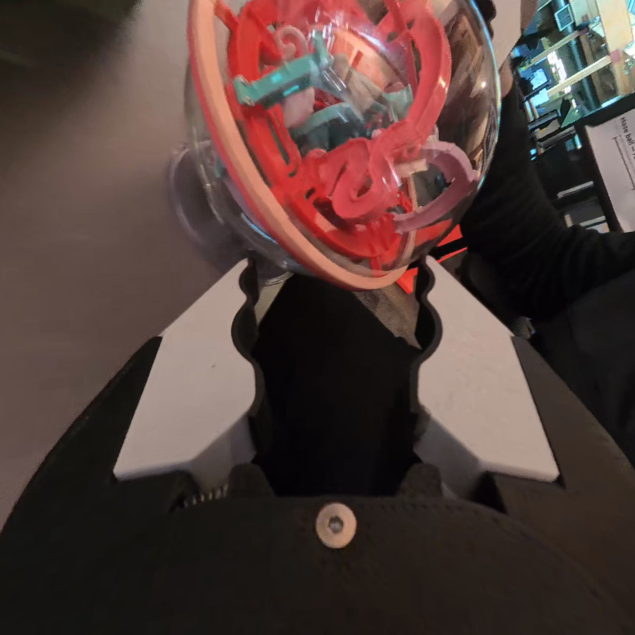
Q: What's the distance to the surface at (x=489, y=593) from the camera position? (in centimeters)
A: In camera coordinates, the surface at (x=489, y=593) has a depth of 4.4 centimeters.
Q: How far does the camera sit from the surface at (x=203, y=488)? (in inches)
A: The camera is separated from the surface at (x=203, y=488) by 2.7 inches.
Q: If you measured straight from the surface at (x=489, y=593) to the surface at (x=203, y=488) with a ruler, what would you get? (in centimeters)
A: Measured point to point, the surface at (x=489, y=593) and the surface at (x=203, y=488) are 5.0 centimeters apart.
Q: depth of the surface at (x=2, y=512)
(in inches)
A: Seen from the camera, the surface at (x=2, y=512) lies at a depth of 5.1 inches.
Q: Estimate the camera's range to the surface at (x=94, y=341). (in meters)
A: The estimated depth of the surface at (x=94, y=341) from the camera is 0.158 meters.
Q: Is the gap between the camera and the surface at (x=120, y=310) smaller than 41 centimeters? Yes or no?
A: yes
